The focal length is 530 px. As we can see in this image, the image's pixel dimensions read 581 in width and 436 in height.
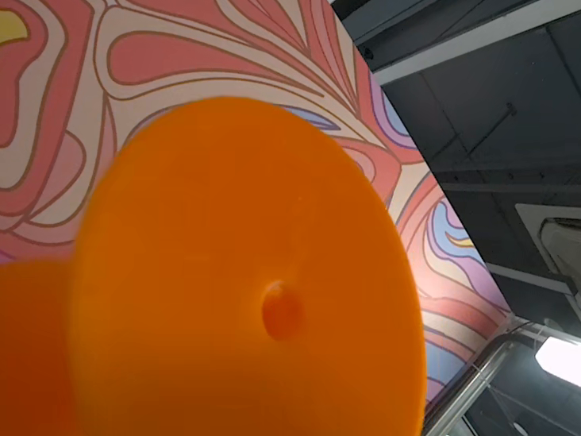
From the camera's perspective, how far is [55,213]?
27.61 inches

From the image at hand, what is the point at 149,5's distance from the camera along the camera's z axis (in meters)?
0.714

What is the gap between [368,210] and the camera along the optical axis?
86 millimetres

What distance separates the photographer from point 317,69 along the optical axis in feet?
2.532

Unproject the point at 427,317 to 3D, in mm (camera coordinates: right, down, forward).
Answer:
(229, 151, 857)

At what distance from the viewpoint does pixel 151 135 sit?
78 millimetres

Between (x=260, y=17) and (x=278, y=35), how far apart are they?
0.034 metres

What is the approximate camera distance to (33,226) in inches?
27.40

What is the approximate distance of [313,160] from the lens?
0.085 m

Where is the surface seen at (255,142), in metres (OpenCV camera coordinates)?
(-0.005, -0.011, 0.082)

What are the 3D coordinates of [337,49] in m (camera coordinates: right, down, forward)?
(0.075, -0.235, 0.778)

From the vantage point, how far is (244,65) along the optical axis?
29.43 inches

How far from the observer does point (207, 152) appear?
80 mm
